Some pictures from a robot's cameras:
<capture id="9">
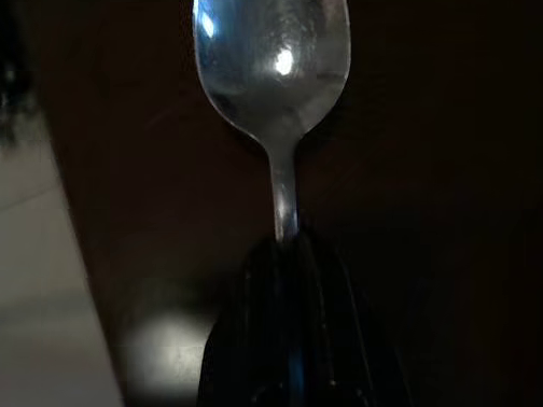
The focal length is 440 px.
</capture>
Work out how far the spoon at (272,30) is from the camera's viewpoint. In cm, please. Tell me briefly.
Approximately 10.9 centimetres.
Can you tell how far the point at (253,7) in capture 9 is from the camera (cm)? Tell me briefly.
Maybe 10.9 centimetres.
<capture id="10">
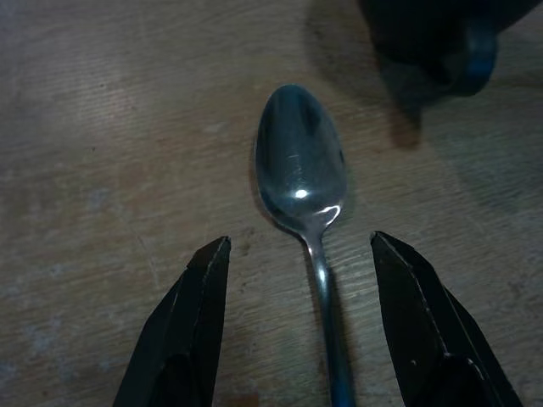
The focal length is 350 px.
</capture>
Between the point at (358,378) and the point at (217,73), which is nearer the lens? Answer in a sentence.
The point at (358,378) is nearer the lens.
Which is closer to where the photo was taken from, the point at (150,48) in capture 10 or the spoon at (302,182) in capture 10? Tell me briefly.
The spoon at (302,182) in capture 10, I think.
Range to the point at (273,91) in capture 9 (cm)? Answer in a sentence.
It's about 11.1 centimetres away.
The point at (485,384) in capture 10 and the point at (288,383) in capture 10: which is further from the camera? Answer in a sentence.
The point at (288,383) in capture 10 is further away.
